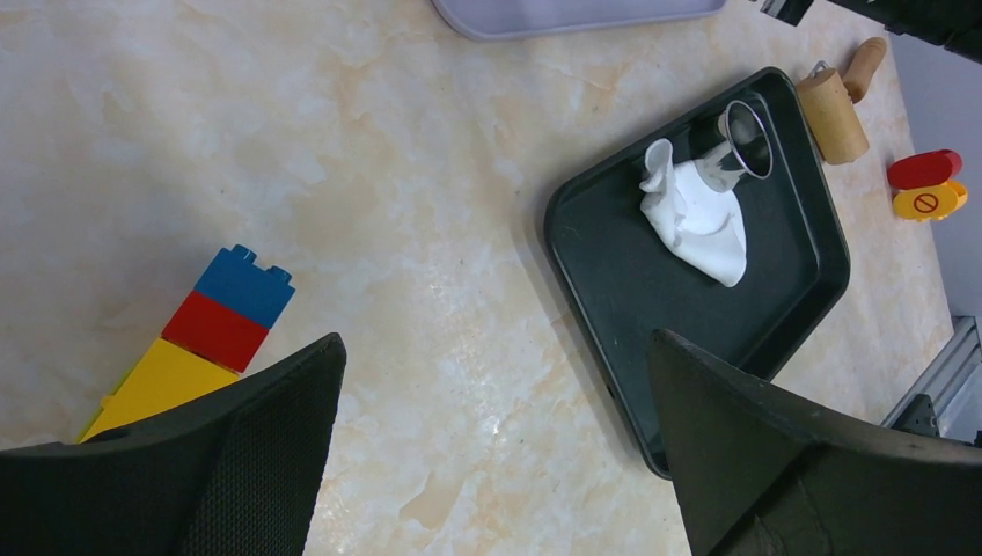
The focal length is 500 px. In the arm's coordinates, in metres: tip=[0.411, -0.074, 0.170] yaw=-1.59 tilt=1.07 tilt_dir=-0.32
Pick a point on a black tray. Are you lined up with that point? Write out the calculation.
Black tray: pixel (639, 292)
Spot straight below the gripper: (367, 341)
Offset right in the picture ≈ 0.213 m
Offset up in the picture ≈ 0.039 m
Picture right, in the arm's axes = (cos(yaw), sin(yaw)) = (cos(-1.59), sin(-1.59)) = (-0.019, -1.000)
Picture up, in the arm's axes = (-sin(yaw), cos(yaw)) = (1.000, -0.019)
Move = offset right × picture right + offset up × picture up = 0.213 × (-0.019, -1.000) + 0.039 × (1.000, -0.019) = (0.035, -0.214) m
New position = tip + move = (0.411, -0.074) + (0.035, -0.214) = (0.446, -0.288) m
Length of the move = √(0.035² + (-0.214)²) = 0.217 m
Lined up (within 0.02 m)? 0.217 ≥ 0.02, so no
